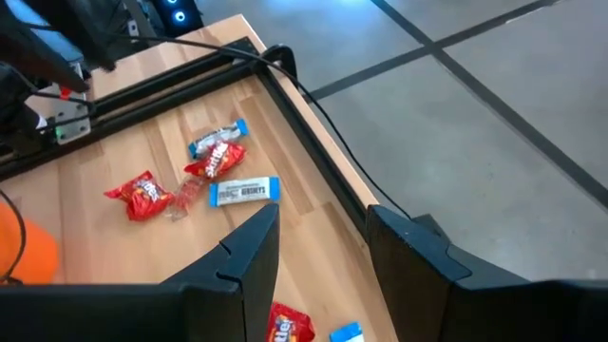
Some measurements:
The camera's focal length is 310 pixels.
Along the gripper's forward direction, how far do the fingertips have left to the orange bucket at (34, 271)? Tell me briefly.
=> Approx. 7.3 inches.
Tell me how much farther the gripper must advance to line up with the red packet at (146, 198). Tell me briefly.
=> Around 10.7 inches forward.
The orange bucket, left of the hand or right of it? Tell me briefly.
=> Left, judging by the image.
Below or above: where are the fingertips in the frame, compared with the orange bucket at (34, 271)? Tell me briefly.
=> The fingertips appear above the orange bucket at (34, 271) in the frame.
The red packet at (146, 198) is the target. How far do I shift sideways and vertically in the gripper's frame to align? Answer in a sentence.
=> Go 8.5 inches to the left and 4.9 inches down.
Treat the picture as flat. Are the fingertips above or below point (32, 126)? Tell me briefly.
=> The fingertips appear below point (32, 126) in the picture.
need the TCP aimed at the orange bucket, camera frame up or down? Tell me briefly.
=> Down.
